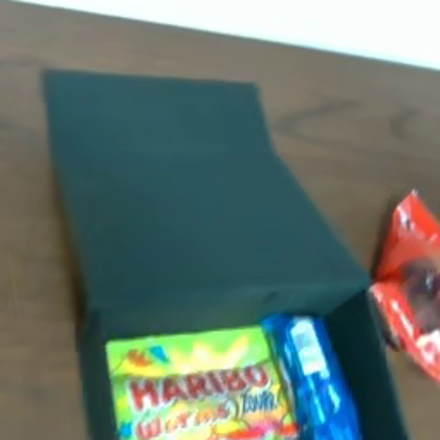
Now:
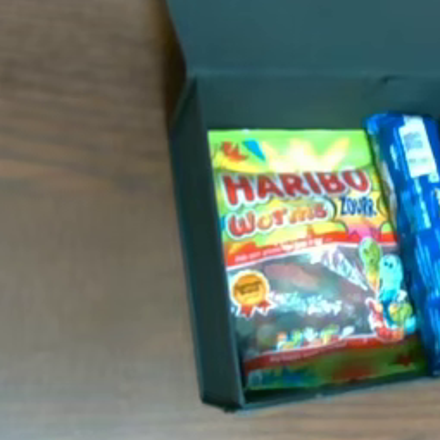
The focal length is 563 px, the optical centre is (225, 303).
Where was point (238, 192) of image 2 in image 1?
[144, 397]
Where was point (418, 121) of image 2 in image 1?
[306, 322]
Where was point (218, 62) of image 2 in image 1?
[117, 293]
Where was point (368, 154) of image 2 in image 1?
[266, 349]
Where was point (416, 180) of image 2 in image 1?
[309, 377]
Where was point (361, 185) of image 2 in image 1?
[261, 380]
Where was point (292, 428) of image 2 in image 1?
out of view
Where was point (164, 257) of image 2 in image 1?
out of view
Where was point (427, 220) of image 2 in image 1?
[321, 415]
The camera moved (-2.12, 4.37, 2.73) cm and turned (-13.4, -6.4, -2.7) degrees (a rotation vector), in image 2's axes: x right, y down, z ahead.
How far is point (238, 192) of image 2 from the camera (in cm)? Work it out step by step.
Same point in image 1: (144, 397)
Lens distortion: small
Without the rotation = (144, 397) rotated by (13.4, 6.4, 2.7) degrees = (207, 262)
Shift in y = 262 - 192 = 70 px
Pixels from centre = 262 - 303 = -41 px
Depth = (focal length · move down - pixels from centre · move ahead) / shift = (563 · 4.37 - (-41) · 2.73) / 70 = (2460.31 - (-111.93)) / 70 = 2572.24 / 70 = 36.7 cm
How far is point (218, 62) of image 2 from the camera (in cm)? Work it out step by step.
Same point in image 1: (117, 293)
Lens distortion: small
Without the rotation = (117, 293) rotated by (13.4, 6.4, 2.7) degrees = (183, 156)
Shift in y = 156 - 62 = 94 px
Pixels from centre = 156 - 303 = -147 px
Depth = (focal length · move down - pixels from centre · move ahead) / shift = (563 · 4.37 - (-147) · 2.73) / 94 = (2460.31 - (-401.31)) / 94 = 2861.62 / 94 = 30.4 cm
